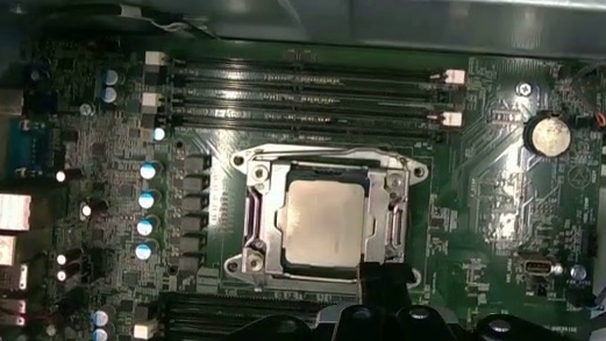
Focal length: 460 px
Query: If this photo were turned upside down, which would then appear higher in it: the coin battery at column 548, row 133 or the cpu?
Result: The cpu.
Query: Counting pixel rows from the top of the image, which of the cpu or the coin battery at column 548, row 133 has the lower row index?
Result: The coin battery.
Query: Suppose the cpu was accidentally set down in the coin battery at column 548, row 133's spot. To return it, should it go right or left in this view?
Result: Left.
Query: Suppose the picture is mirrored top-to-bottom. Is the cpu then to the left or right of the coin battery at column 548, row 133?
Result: Left.
